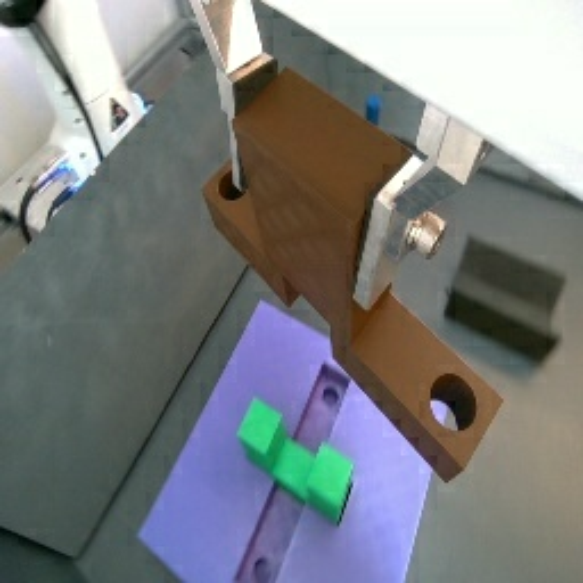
Of pixel (14, 417) and pixel (30, 151), the one in front from the camera's view is pixel (14, 417).
The vector from pixel (187, 347) to pixel (454, 160) has a length of 42.4cm.
Pixel (30, 151) lies at a distance from pixel (14, 417) of about 52.2cm.
Measured in 3D, the distance from pixel (247, 144) to pixel (499, 449) is 39.4cm.
In this image, the depth of pixel (454, 160) is roughly 9.4cm.
The depth at pixel (126, 26) is 80.7cm.
In camera coordinates, pixel (187, 347) has a depth of 47.3cm.
The depth at pixel (247, 144) is 15.1cm.
